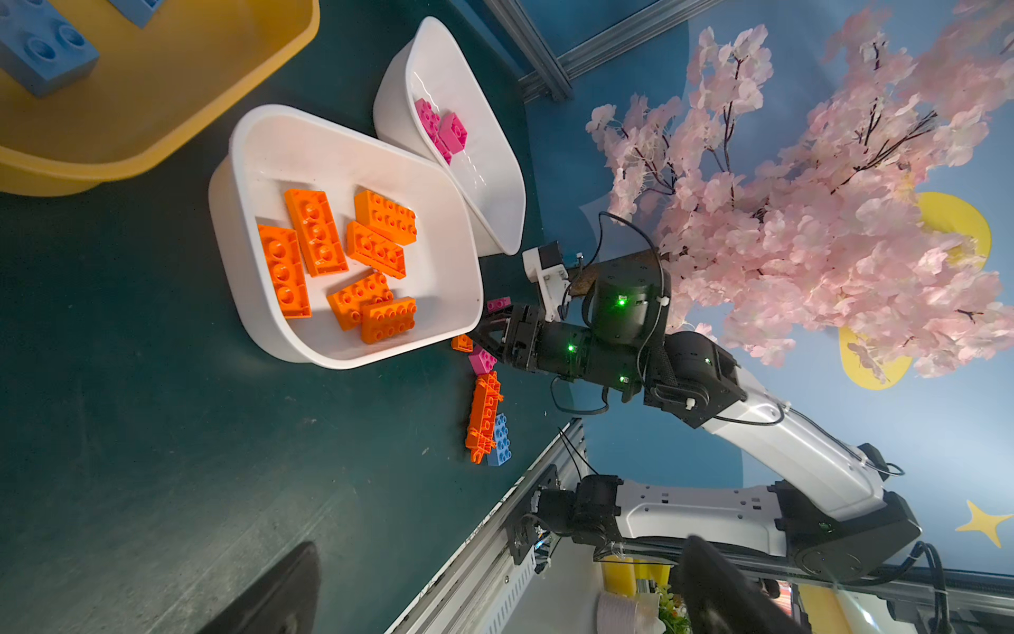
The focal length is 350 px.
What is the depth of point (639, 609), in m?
0.80
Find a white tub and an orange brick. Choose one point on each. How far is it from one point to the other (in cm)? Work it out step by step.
White tub: pixel (290, 150), depth ≈ 25.9 cm
Orange brick: pixel (308, 203), depth ≈ 28.5 cm
Gap in the image plane ≈ 2.6 cm
Depth gap = 28.5 − 25.9 = 2.6 cm
Distance = √(gap in the image plane² + depth gap²) = √(2.6² + 2.6²) = 3.7 cm
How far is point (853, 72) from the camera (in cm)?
51.1
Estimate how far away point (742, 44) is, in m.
0.49
